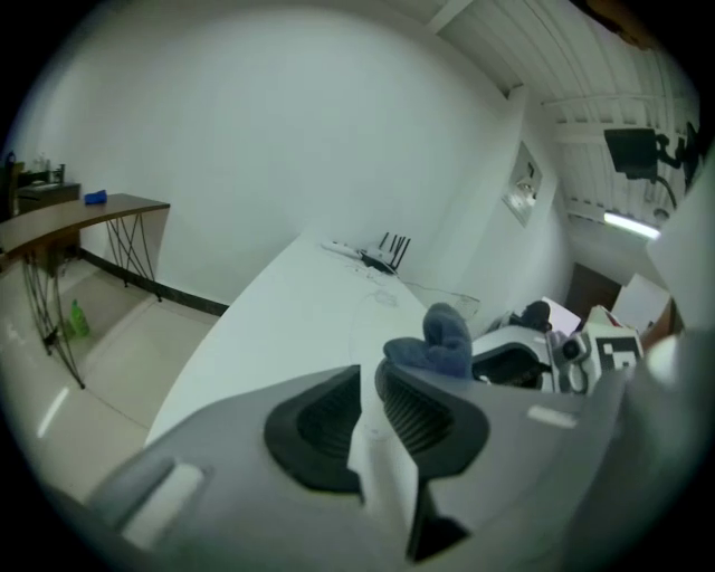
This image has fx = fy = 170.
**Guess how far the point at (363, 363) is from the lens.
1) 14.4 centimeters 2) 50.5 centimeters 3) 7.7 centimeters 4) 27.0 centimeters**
4) 27.0 centimeters

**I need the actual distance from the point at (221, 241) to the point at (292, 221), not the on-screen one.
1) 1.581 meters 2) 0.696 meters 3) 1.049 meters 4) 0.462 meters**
4) 0.462 meters

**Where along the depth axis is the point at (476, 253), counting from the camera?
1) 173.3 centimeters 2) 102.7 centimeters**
2) 102.7 centimeters

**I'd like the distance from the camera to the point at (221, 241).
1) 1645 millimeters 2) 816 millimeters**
2) 816 millimeters

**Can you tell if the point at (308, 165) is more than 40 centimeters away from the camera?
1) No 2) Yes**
2) Yes

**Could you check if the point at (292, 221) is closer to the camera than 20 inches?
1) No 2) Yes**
1) No

